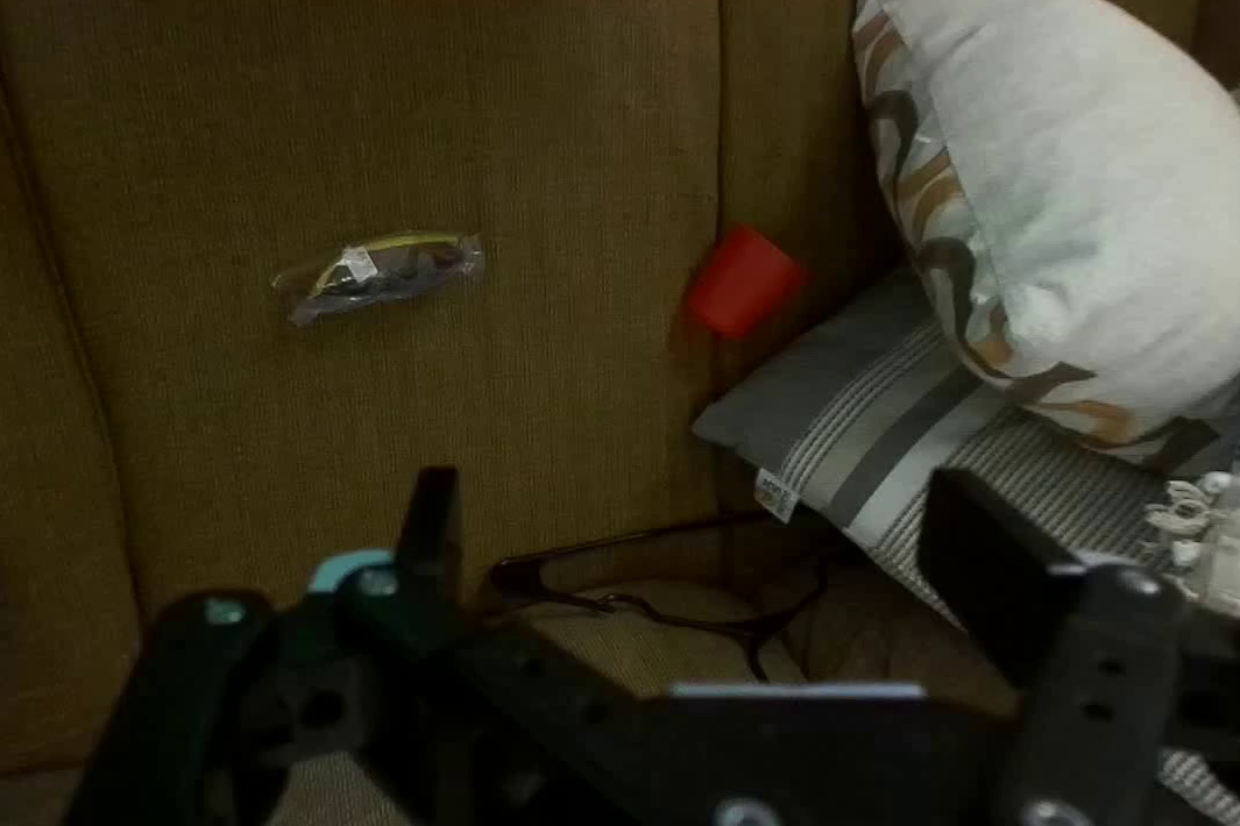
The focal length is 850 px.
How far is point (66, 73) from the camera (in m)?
0.588
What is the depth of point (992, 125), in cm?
60.6
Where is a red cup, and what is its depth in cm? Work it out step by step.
Position in the image: (750, 277)
Opposite edges: (710, 327), (775, 246)
Apparent size = √((775 - 710)² + (327 - 246)²) = 104 px
Physical size ≈ 8.4 cm
Distance = focal length × physical size / apparent size = 850 × 8.4 / 104 = 68.7 cm
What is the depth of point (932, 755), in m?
0.086
